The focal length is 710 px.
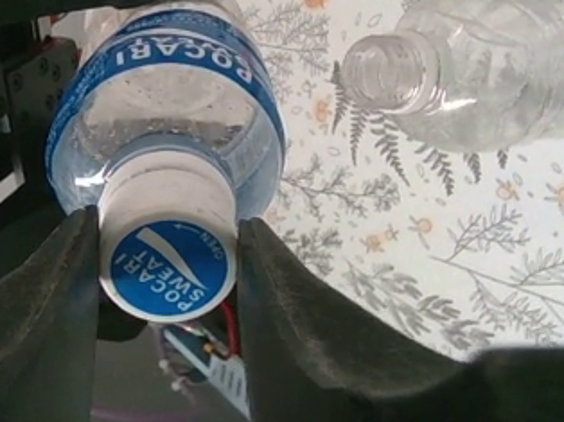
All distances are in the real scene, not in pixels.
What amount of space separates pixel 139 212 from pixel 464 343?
0.334 metres

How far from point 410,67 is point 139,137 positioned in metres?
0.124

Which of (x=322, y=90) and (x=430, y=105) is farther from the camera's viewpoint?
(x=322, y=90)

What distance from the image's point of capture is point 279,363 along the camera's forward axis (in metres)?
0.101

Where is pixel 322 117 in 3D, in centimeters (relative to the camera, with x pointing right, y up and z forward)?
(2.7, 6.5, 49.5)

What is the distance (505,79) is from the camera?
284 mm

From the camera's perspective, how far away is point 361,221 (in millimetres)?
482

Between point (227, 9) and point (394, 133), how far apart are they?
24.2 centimetres

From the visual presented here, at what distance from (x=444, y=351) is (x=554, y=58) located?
192mm

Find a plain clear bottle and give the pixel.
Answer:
[500, 76]

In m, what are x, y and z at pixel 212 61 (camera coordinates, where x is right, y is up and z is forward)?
(-0.017, 0.037, 0.175)

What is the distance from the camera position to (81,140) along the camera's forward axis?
6.82 inches

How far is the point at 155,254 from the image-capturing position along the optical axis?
0.144 m

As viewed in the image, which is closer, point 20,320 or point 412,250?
point 20,320

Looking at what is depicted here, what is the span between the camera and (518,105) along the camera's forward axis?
0.300 metres

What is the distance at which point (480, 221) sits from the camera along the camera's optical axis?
16.51 inches

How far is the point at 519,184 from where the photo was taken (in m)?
0.398

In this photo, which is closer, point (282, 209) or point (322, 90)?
point (322, 90)
